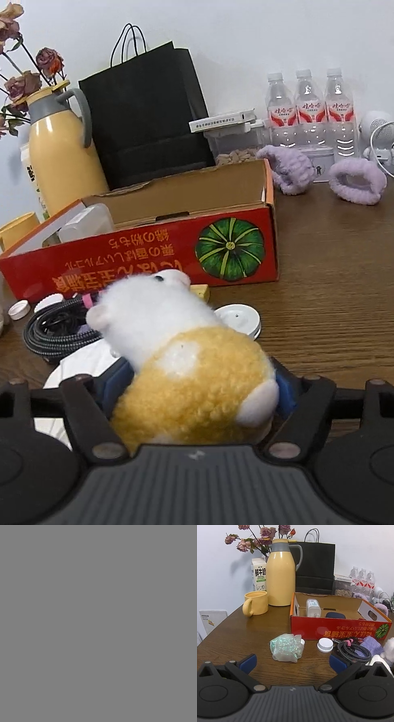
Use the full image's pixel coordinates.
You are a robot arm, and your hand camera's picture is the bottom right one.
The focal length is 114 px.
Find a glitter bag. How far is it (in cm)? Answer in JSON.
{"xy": [287, 647], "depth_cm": 20.7}
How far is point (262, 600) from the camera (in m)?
0.420
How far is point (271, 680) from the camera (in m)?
0.196
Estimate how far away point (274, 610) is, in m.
0.472
